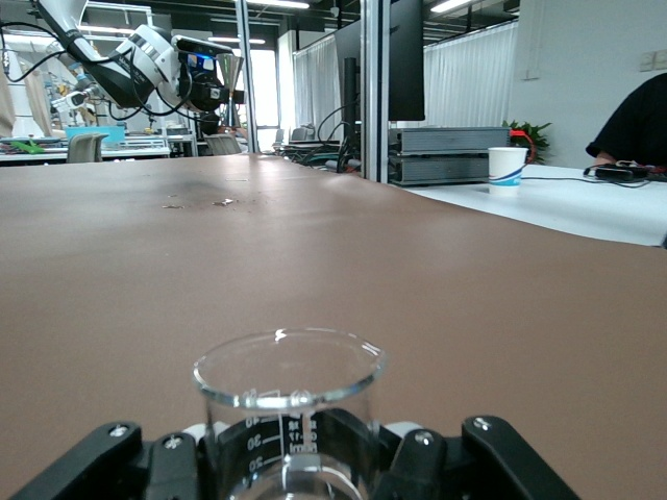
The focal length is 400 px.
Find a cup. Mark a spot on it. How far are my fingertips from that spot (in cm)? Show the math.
Where the fingertips would meet: at (309, 398), depth ≈ 16.4 cm
Cup: at (293, 429), depth ≈ 9.9 cm
Forward = object depth - fingertip depth = 9.9 - 16.4 = -6.5 cm
Right of the fingertips ≈ 0.0 cm
Down from the fingertips ≈ -1.6 cm
Total distance = √(forward² + right² + down²) = √((-6.5)² + 0.0² + (-1.6)²) = 6.7 cm
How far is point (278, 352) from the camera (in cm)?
13.5
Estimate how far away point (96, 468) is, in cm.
9.3
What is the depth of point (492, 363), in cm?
21.3
